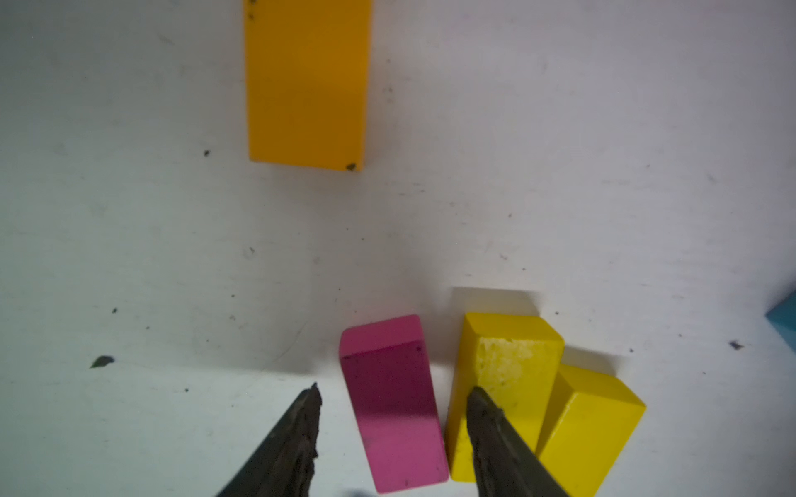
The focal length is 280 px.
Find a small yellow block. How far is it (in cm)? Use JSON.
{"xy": [595, 411], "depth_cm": 10.0}
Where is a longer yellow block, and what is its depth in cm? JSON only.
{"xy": [308, 38], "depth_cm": 6.6}
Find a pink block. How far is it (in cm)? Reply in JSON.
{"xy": [382, 349], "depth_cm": 9.1}
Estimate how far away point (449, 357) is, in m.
0.11
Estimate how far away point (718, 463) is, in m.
0.13
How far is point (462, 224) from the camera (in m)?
0.09
